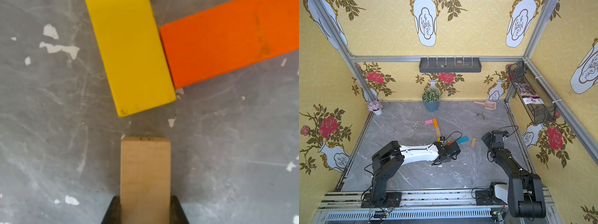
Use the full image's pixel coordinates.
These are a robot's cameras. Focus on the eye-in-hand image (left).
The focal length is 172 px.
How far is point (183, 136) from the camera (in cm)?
9.8
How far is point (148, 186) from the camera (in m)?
0.08
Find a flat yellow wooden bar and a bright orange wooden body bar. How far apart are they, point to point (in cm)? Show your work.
Flat yellow wooden bar: pixel (127, 37), depth ≈ 8.3 cm
Bright orange wooden body bar: pixel (264, 26), depth ≈ 7.8 cm
Gap in the image plane ≈ 6.2 cm
Depth gap = 8.3 − 7.8 = 0.5 cm
Distance = √(gap in the image plane² + depth gap²) = √(6.2² + 0.5²) = 6.2 cm
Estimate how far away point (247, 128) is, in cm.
9.5
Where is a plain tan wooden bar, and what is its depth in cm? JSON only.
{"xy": [145, 171], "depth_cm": 8.2}
